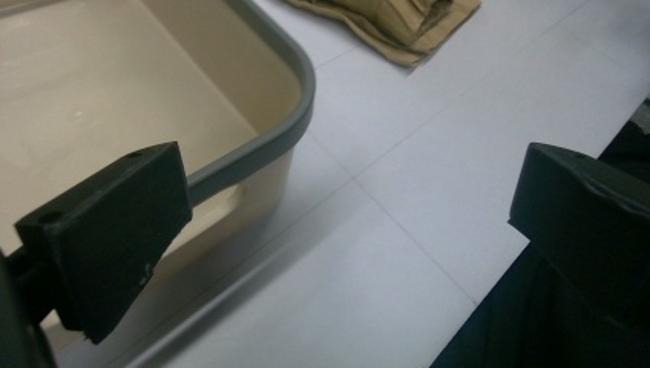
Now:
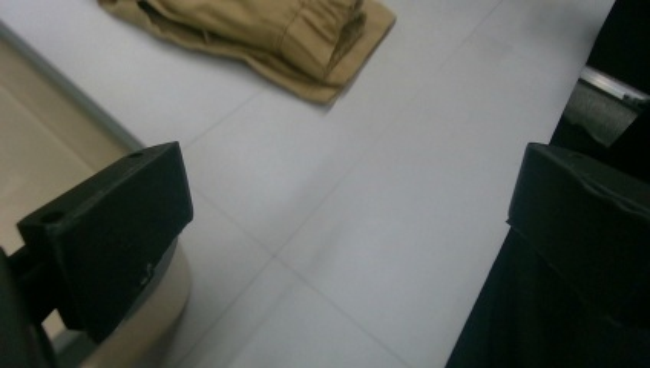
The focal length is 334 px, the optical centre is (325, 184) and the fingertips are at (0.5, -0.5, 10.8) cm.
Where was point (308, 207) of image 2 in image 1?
[384, 147]
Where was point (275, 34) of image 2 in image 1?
[375, 0]
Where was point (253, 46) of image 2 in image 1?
[352, 10]
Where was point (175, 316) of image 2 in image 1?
[273, 204]
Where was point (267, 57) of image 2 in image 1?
[363, 21]
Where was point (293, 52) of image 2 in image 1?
[387, 16]
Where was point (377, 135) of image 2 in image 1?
[451, 100]
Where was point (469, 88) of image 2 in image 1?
[543, 74]
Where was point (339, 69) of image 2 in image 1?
[424, 40]
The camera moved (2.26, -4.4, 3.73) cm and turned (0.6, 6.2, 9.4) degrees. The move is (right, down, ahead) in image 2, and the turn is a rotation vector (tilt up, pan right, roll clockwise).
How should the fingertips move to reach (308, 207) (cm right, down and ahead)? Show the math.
Same point in image 1: (384, 147)
Lens distortion: small
Corrected for the turn = (384, 147) rotated by (-0.6, -6.2, -9.4) degrees = (341, 145)
Shift in y = 145 - 207 = -62 px
Pixels from centre = 145 - 184 = -39 px
Depth = (focal length · move down - pixels from centre · move ahead) / shift = (334 · (-4.4) - (-39) · 3.73) / (-62) = (-1469.6 - (-145.47)) / (-62) = -1324.13 / (-62) = 21.4 cm
Right of the camera = (x - centre x) · depth / focal length = (308 - 325) · 21.4 / 334 = -1.1 cm
Down from the camera = (y - centre y) · depth / focal length = (207 - 184) · 21.4 / 334 = 1.5 cm
Offset = (right, down, depth) - fingertips = (-1.1, 1.5, 21.4) - (0.5, -0.5, 10.8) = (-1.6, 2.0, 10.6) cm
Between the fingers? no
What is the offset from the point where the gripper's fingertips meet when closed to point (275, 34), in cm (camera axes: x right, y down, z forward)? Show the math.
Same point in image 1: (375, 0)
Lens distortion: small
Corrected for the turn = (375, 0) rotated by (-0.6, -6.2, -9.4) degrees = (309, 3)
Shift in x = 309 - 275 = 34 px
Pixels from centre = 309 - 325 = -16 px
Depth = (focal length · move right - pixels from centre · move ahead) / shift = (334 · 2.26 - (-16) · 3.73) / 34 = (754.84 - (-59.68)) / 34 = 814.52 / 34 = 24.0 cm
Right of the camera = (x - centre x) · depth / focal length = (275 - 325) · 24.0 / 334 = -3.6 cm
Down from the camera = (y - centre y) · depth / focal length = (34 - 184) · 24.0 / 334 = -10.8 cm
Offset = (right, down, depth) - fingertips = (-3.6, -10.8, 24.0) - (0.5, -0.5, 10.8) = (-4.1, -10.3, 13.2) cm
Between the fingers? no
